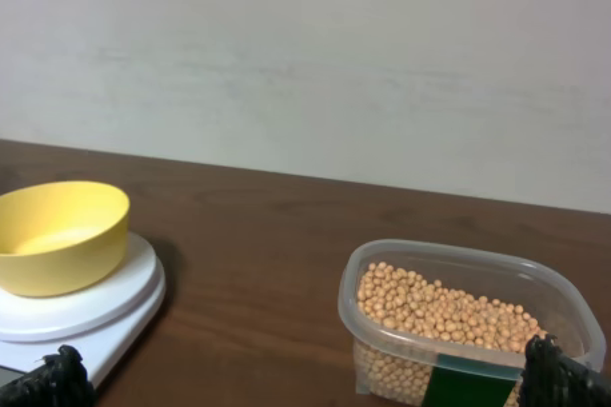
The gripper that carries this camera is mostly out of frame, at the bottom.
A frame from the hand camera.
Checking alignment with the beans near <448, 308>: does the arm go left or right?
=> right
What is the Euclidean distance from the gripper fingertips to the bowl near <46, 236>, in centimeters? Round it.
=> approx. 36 cm
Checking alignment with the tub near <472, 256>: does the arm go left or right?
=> right
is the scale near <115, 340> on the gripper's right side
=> no
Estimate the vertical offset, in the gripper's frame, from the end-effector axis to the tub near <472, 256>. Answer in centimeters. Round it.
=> 8 cm down
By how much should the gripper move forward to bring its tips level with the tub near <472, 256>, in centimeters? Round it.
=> approx. 23 cm
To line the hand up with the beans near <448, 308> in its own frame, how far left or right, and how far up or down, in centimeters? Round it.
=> 11 cm right; 10 cm down
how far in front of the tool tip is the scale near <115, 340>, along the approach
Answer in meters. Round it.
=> approx. 0.18 m
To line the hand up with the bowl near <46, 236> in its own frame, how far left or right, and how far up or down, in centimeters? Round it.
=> 22 cm left; 8 cm down
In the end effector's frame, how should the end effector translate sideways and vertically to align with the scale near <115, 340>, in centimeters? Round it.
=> 13 cm left; 12 cm down
